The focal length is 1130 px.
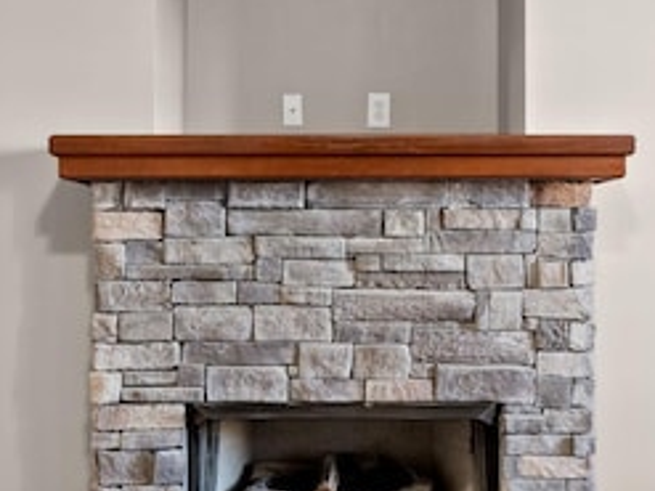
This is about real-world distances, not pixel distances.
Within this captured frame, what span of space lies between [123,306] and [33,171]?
0.50 meters

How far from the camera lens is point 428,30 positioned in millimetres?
3615

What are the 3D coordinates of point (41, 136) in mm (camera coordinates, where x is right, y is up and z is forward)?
(-793, 301, 3151)

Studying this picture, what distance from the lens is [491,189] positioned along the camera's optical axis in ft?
9.63

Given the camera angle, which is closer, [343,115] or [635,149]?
[635,149]

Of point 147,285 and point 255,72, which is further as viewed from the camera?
point 255,72

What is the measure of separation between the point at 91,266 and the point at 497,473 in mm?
1234

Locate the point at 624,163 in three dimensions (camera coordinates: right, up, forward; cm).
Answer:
(77, 21, 291)

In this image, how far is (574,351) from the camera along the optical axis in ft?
9.66

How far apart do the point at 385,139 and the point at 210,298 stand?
62 cm

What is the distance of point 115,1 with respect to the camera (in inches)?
124

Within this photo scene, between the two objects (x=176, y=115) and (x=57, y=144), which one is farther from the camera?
(x=176, y=115)

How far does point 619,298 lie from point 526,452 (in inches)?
20.6

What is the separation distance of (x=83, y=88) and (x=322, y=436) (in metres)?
1.21

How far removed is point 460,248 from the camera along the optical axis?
295 cm

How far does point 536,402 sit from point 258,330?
2.46 ft

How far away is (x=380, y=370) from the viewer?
9.70 feet

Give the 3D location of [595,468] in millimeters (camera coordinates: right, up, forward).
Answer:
(737, -612, 3097)

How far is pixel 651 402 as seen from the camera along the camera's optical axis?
3.13m

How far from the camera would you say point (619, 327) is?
313 centimetres

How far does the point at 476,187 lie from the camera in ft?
9.63
